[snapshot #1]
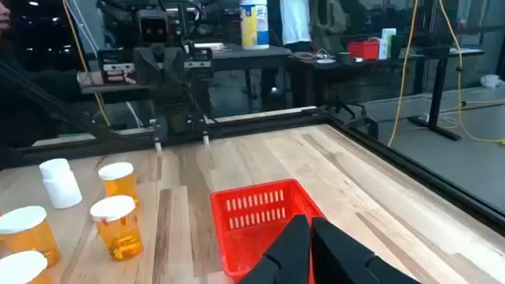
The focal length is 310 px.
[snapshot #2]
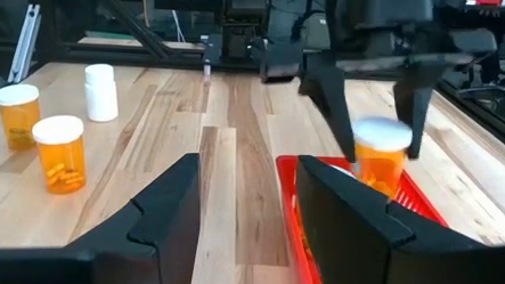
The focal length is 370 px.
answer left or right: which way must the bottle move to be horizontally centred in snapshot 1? right
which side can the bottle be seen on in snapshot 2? left
